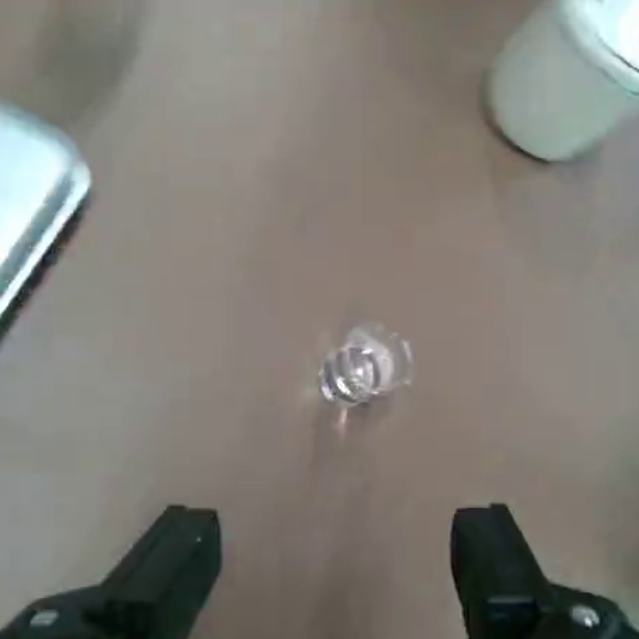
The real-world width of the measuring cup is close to 53 millimetres.
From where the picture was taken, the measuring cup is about 422 millimetres away.
